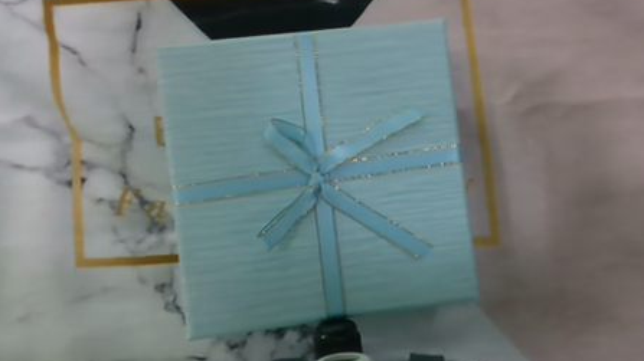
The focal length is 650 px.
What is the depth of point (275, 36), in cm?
33.9
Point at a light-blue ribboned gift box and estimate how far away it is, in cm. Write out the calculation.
Pixel: (311, 120)
Edges: (173, 193), (459, 157)
Span in the image = sqrt((459 - 173)**2 + (193 - 157)**2) = 288 px
Real span ~ 14.9 cm
Depth = focal length * real span / span in the image = 650 * 14.9 / 288 = 33.6 cm
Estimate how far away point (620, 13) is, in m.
0.425
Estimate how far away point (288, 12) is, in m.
0.407
